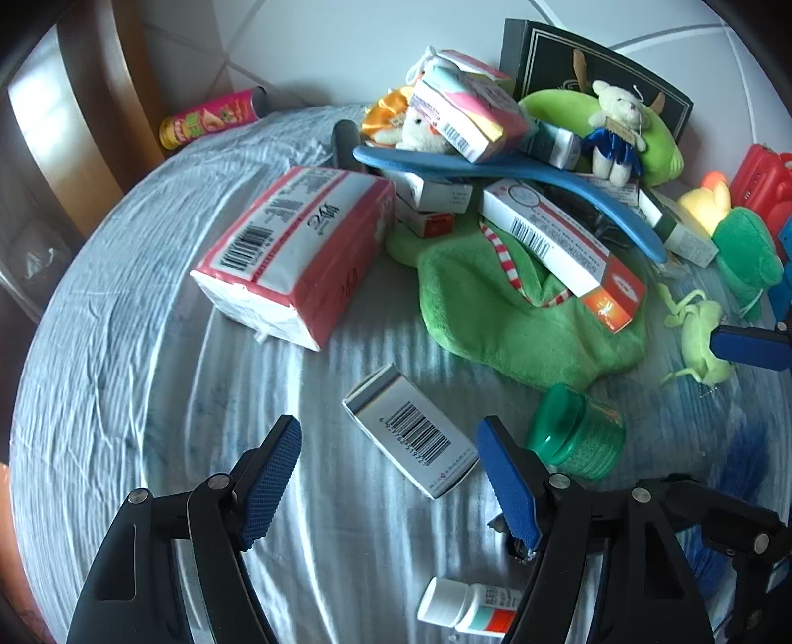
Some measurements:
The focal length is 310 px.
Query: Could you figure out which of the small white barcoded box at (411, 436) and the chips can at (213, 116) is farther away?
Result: I think the chips can.
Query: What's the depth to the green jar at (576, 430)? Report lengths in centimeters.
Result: I'd say 11.5 centimeters.
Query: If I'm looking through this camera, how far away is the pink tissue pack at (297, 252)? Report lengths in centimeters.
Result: Around 14.5 centimeters.
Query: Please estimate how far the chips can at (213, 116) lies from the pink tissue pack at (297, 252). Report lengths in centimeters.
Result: My estimate is 45.2 centimeters.
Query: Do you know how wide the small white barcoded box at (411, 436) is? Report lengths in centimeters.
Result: 3.1 centimeters or so.
